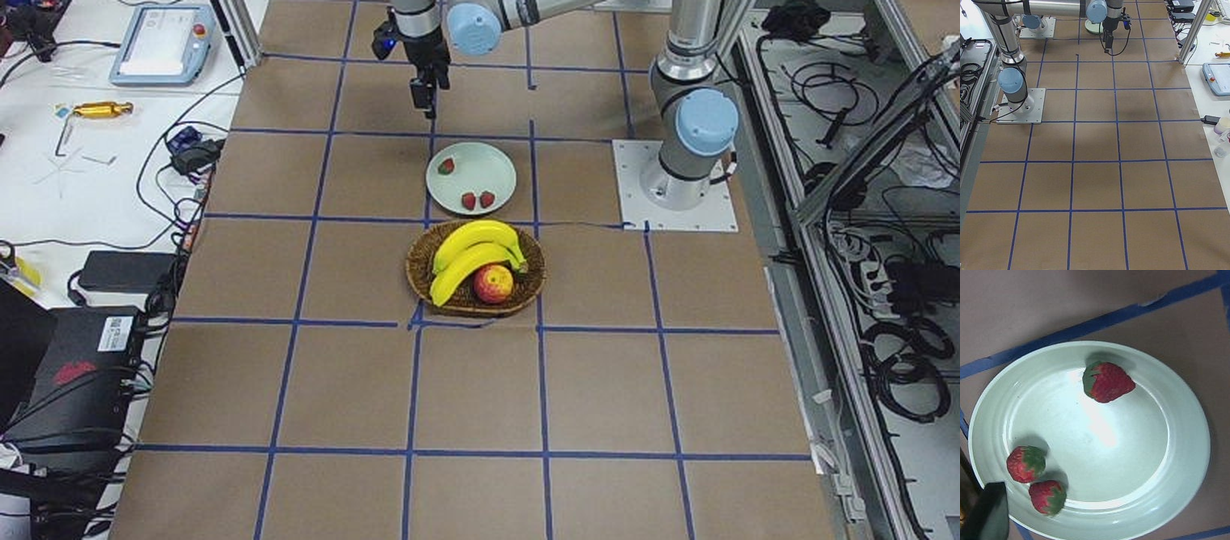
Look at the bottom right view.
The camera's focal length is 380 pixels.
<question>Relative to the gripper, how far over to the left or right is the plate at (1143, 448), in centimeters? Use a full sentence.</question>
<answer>The sideways correction needed to align the end effector with the plate at (1143, 448) is 2.9 cm right.</answer>
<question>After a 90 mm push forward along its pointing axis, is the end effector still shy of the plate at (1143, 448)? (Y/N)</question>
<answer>Y</answer>
